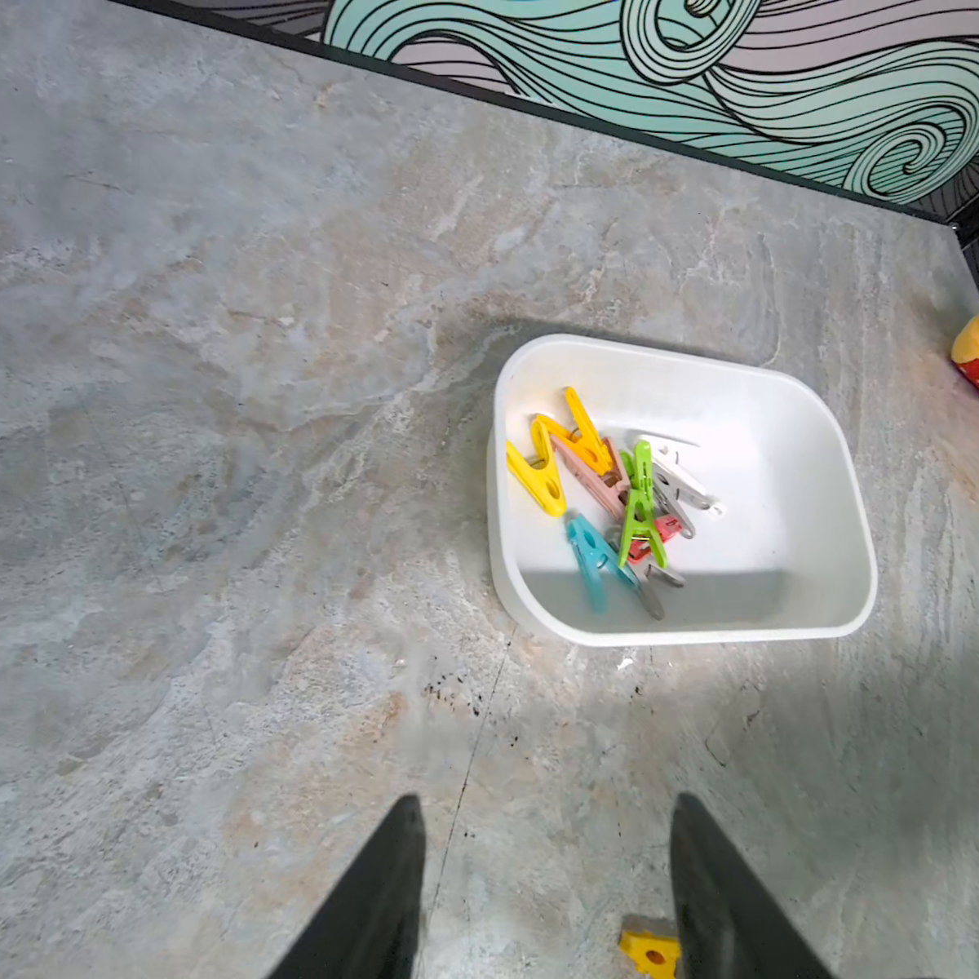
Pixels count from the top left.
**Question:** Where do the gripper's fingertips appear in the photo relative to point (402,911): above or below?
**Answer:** above

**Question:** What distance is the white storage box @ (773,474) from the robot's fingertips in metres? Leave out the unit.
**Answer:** 0.375

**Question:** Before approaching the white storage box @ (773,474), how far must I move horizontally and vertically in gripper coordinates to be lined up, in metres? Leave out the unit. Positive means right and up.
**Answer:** 0.173, -0.086

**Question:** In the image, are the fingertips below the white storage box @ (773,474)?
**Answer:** yes

